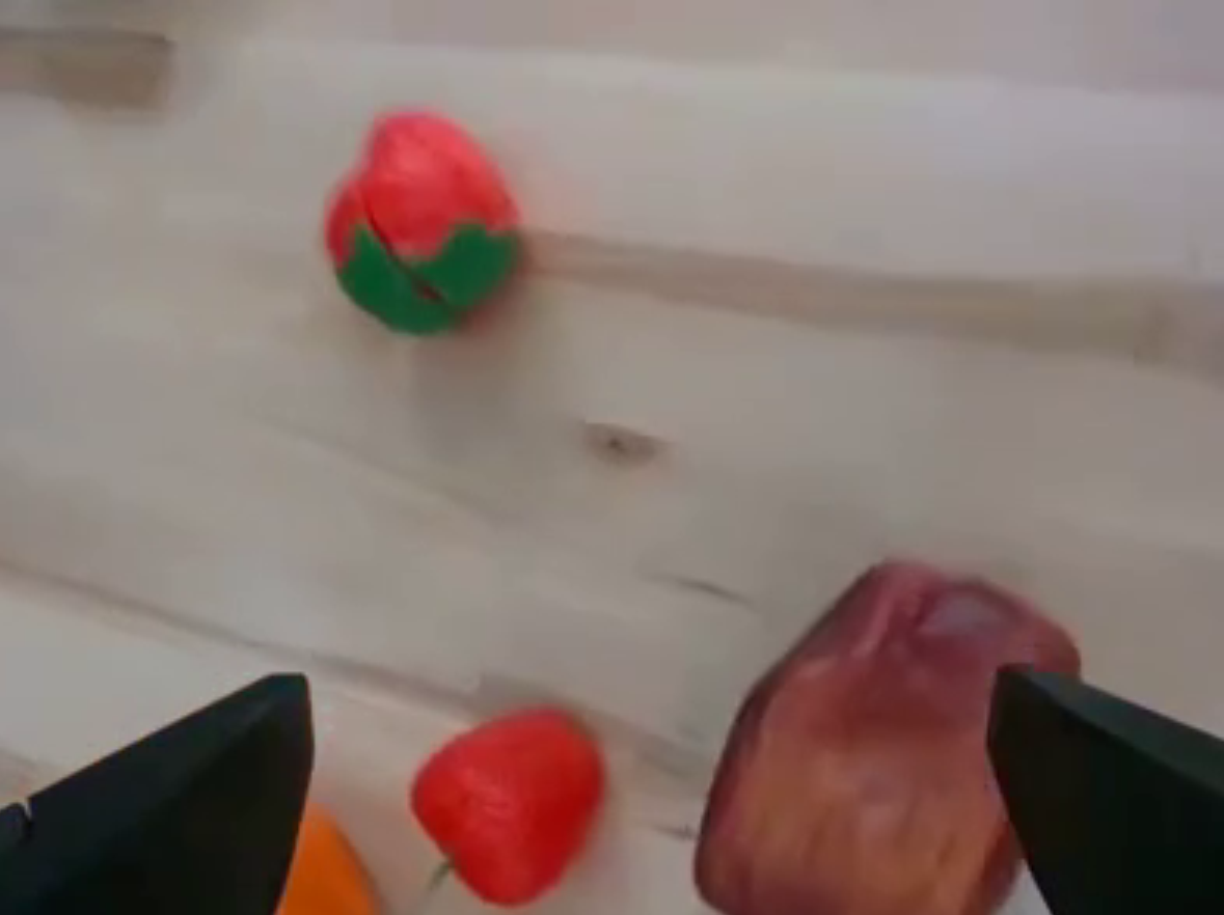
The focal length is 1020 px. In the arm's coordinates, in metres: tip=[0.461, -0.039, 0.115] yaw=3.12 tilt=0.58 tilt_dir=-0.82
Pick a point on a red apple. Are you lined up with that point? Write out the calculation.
Red apple: pixel (858, 857)
Going straight down, the gripper lands at: (815, 681)
Gap right in the picture ≈ 0.009 m
Gap up in the picture ≈ -0.028 m
Picture right, in the arm's axes = (cos(yaw), sin(yaw)) = (cos(3.12), sin(3.12)) = (-1.000, 0.022)
Picture up, in the arm's axes = (-sin(yaw), cos(yaw)) = (-0.022, -1.000)
Move = gap right × picture right + gap up × picture up = 0.009 × (-1.000, 0.022) + (-0.028) × (-0.022, -1.000) = (-0.008, 0.028) m
New position = tip + move = (0.461, -0.039) + (-0.008, 0.028) = (0.453, -0.011) m
Length of the move = √((-0.008)² + 0.028²) = 0.029 m
Lined up (within 0.02 m)? 0.029 ≥ 0.02, so no
